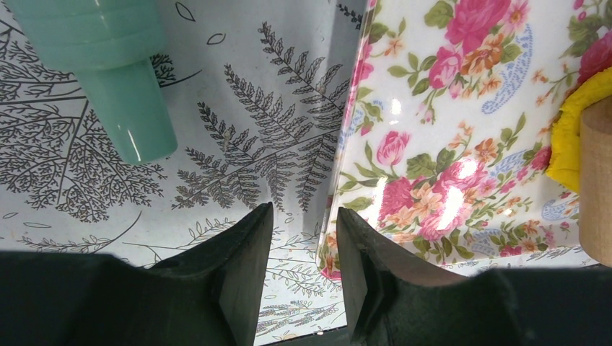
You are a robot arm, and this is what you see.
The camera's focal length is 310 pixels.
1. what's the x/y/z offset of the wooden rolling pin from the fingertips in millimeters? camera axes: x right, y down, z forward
142, -46, -1
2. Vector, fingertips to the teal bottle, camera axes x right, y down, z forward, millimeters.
-49, -52, -75
